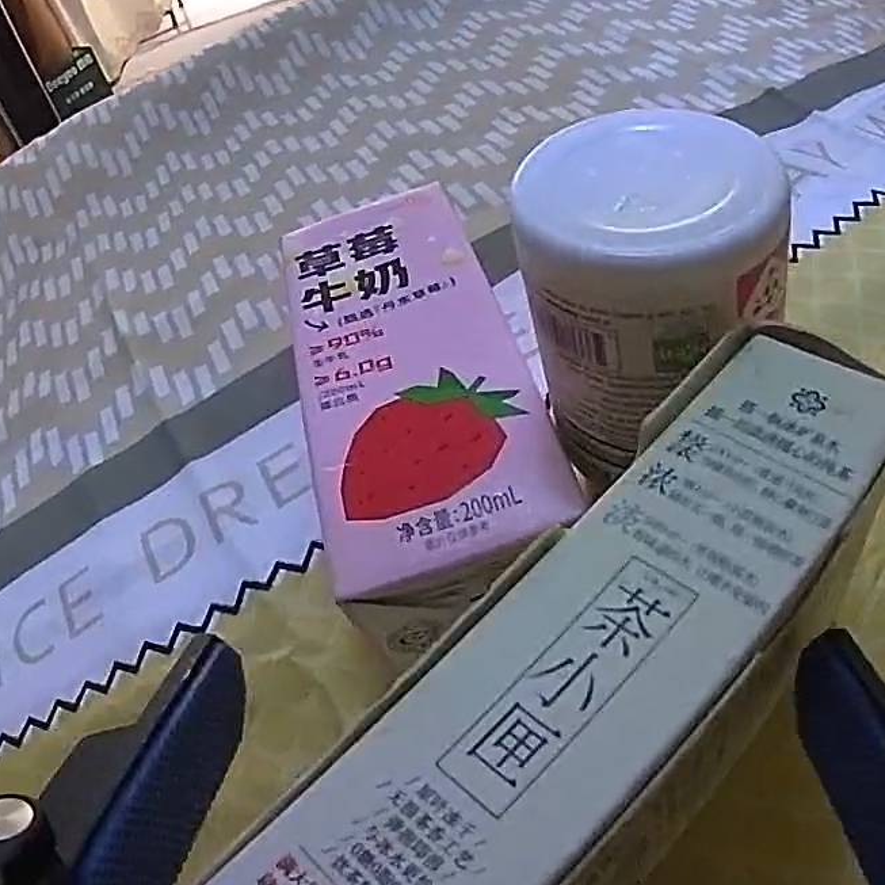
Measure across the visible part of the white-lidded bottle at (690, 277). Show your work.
Physical size ≈ 4.2 cm
Edge pixels: (532, 314), (787, 255)
Apparent size = √((787 - 532)² + (314 - 255)²) = 262 px
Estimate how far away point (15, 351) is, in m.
0.277
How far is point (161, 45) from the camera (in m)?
2.215
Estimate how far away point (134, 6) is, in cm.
245.9
